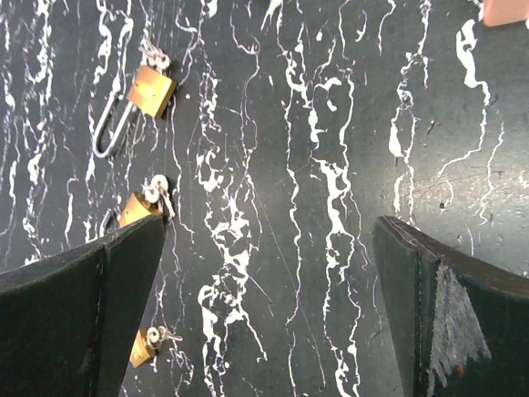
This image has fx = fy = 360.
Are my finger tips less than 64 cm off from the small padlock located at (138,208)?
yes

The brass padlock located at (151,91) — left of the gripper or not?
yes

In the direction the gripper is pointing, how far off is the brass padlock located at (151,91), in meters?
approximately 0.245 m

